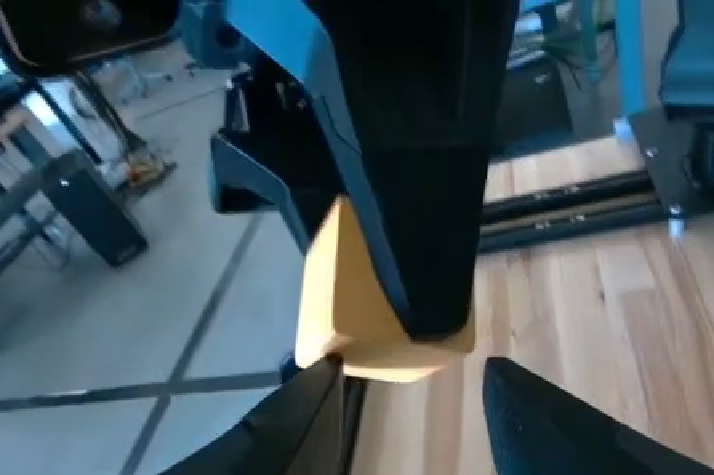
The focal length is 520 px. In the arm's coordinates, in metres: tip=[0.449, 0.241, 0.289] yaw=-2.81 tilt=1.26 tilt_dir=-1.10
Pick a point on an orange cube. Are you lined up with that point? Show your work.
Orange cube: pixel (357, 312)
Going straight down, the gripper lands at: (422, 382)
Gap right in the image: about -0.003 m
Gap up in the image: about -0.001 m
Image right, in the arm's axes = (cos(yaw), sin(yaw)) = (cos(-2.81), sin(-2.81)) = (-0.946, -0.326)
Image up, in the arm's axes = (-sin(yaw), cos(yaw)) = (0.326, -0.946)
Move = gap right * image right + gap up * image up = -0.003 * (-0.946, -0.326) + (-0.001) * (0.326, -0.946) = (0.003, 0.002) m
Goal = tip + move = (0.449, 0.241) + (0.003, 0.002) = (0.452, 0.243) m
Length of the move = sqrt(0.003^2 + 0.002^2) = 0.004 m
Lined up (within 0.02 m)? 0.004 < 0.02, so yes
